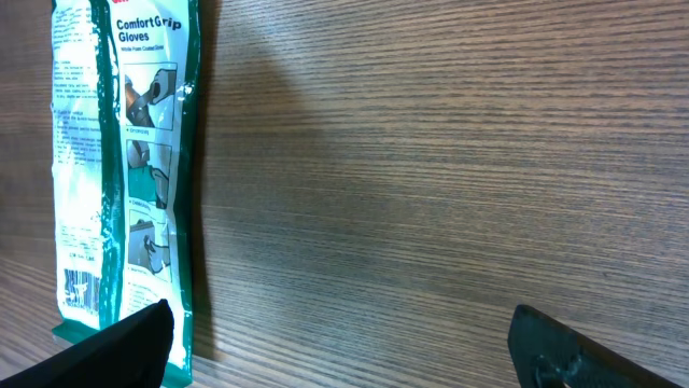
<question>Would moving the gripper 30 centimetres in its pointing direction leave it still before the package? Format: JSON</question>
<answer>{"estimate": false}</answer>
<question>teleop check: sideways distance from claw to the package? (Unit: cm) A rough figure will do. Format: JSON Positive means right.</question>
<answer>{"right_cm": -13}</answer>
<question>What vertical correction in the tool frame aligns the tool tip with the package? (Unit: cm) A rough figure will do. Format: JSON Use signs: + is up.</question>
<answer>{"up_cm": 7}</answer>
